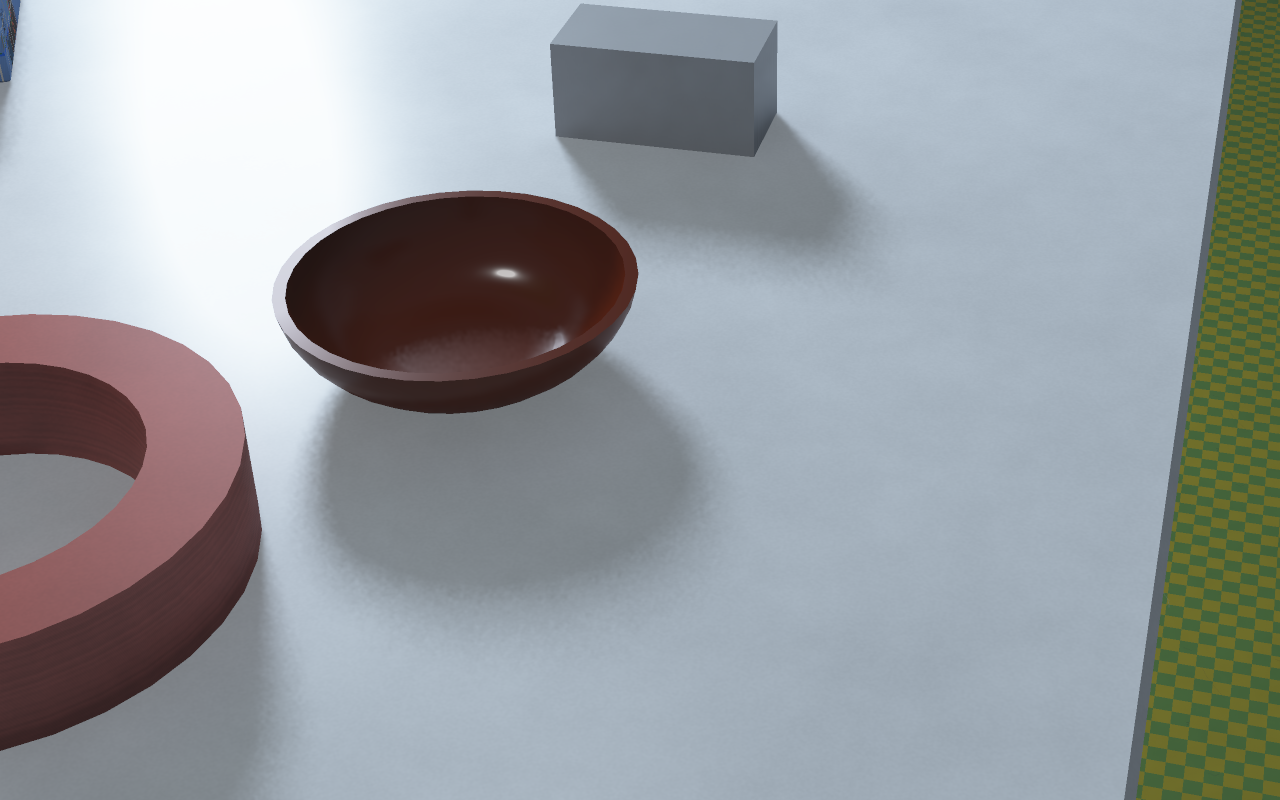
How far off is the block at pixel (665, 79) from whoever took this picture (millimeters)? 533 millimeters
If you measured from the camera, would the bowl at pixel (456, 299) or the spot at pixel (1257, 85) be closer? the bowl at pixel (456, 299)
From the camera, how far is the spot at pixel (1066, 86) (millimeters)? 568 millimeters
Need depth of the spot at pixel (577, 44) from the camera. (in millimeters) 535 millimeters
How far off is the spot at pixel (277, 313) from whoever took this picture (millimeters)? 438 millimeters
Can you tell me which is farther away, the spot at pixel (739, 6) or the spot at pixel (1038, 311)? the spot at pixel (739, 6)
How far into the scene is the spot at pixel (613, 44), counting from the camera (millimeters)? 535 millimeters
What's the as-the-crow-flies distance from the bowl at pixel (456, 299) to the block at pixel (665, 79) (millimeters)? 99 millimeters
